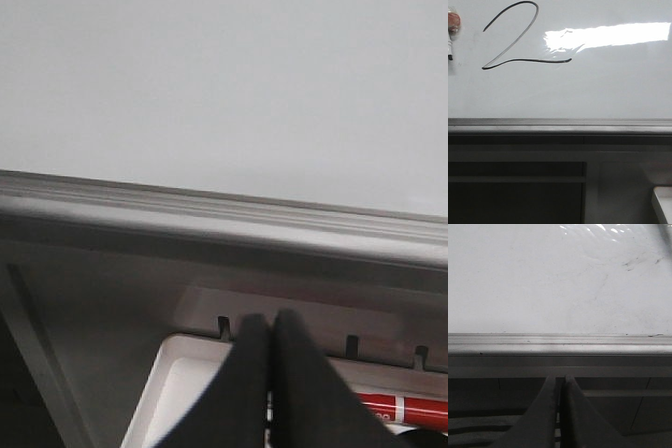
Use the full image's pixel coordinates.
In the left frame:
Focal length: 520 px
[request] Report the depth value at the surface at (x=252, y=71). Answer in centimeters. Round it. Format: JSON
[reply] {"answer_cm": 23}
[request] Checking: how far is the white tray at pixel (x=180, y=396) from the red marker at pixel (x=410, y=414), in centimeters? Round it. Format: JSON
[reply] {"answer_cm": 15}
[request] Which has the larger distance to the camera, the red marker at pixel (x=410, y=414) or the surface at (x=126, y=251)? Format: JSON
[reply] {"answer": "red marker at pixel (x=410, y=414)"}
[request] Find the distance between the white tray at pixel (x=180, y=396) and the camera. Answer in centimeters. Round it. Format: JSON
[reply] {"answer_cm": 36}
[request] Estimate the camera's range to the surface at (x=362, y=169). Answer in centimeters. Round it. Format: JSON
[reply] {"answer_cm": 23}
[request] How far is the surface at (x=429, y=59) to the surface at (x=362, y=169), in centimeters? Round it. Format: JSON
[reply] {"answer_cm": 5}
[request] I'm wondering how far the surface at (x=48, y=200) is from the surface at (x=252, y=71). Answer in centimeters. Round it. Format: JSON
[reply] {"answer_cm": 11}
[request] Need to know how much deeper the surface at (x=48, y=200) is than the surface at (x=429, y=59). Answer in centimeters. Round it. Format: JSON
[reply] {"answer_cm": 4}
